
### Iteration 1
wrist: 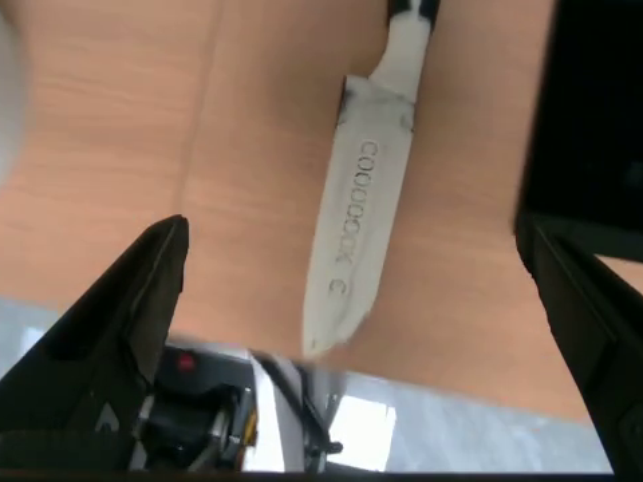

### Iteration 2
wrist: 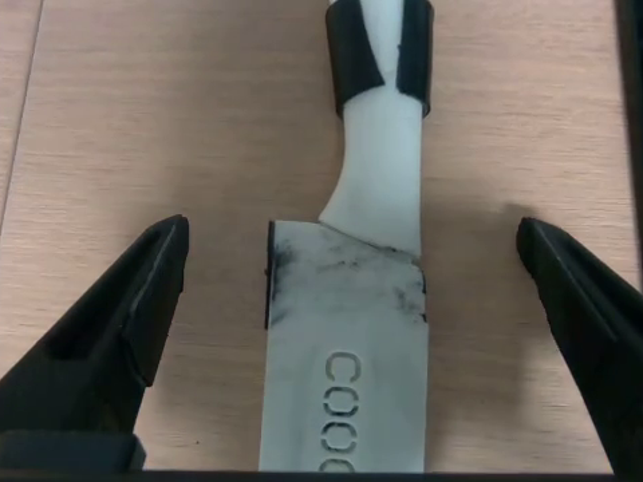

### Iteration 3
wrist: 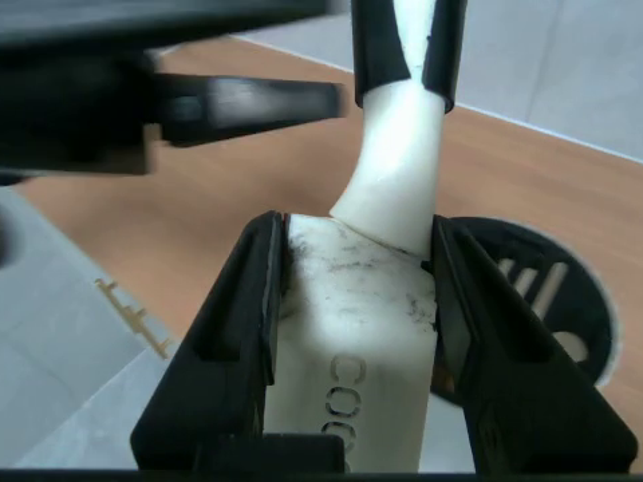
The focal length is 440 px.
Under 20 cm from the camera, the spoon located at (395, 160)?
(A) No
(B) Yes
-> B
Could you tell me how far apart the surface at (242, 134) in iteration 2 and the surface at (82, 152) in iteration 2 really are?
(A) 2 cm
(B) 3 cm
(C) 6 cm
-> C
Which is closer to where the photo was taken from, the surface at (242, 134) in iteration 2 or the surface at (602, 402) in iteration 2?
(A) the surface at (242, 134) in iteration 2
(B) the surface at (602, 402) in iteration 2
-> B
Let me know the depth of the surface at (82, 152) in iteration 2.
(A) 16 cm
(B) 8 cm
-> A
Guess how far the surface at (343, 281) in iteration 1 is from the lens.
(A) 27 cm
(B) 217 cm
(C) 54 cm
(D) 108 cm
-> A
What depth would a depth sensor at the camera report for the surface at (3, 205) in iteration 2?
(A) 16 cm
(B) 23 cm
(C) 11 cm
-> A
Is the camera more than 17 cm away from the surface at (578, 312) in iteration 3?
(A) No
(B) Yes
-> B
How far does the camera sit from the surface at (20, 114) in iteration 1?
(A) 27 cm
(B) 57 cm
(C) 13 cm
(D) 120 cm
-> A
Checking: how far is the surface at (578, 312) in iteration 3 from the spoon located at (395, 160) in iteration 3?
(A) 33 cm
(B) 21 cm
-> B
